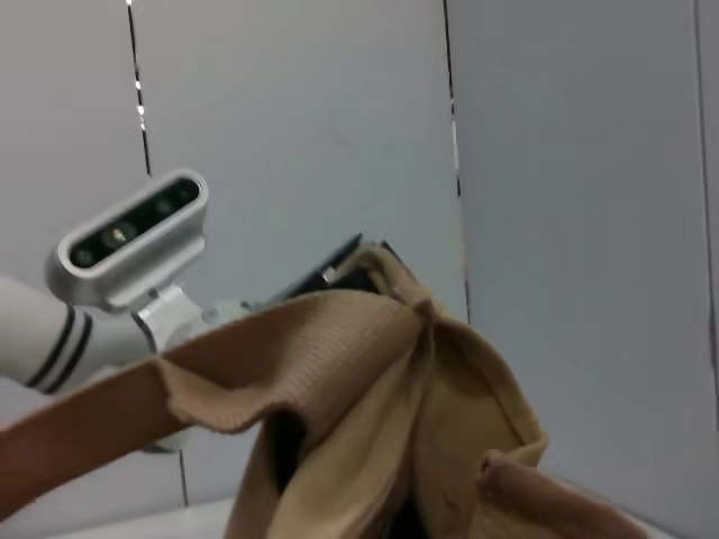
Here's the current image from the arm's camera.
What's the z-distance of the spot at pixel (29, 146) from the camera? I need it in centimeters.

72.2 cm.

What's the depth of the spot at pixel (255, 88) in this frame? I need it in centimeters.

80.2 cm.

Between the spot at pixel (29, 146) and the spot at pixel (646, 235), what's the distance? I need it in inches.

24.6 in.

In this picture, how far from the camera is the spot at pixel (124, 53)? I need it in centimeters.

74.8 cm.

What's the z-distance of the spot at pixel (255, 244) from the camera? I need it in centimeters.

81.9 cm.

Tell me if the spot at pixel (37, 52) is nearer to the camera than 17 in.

Nope.

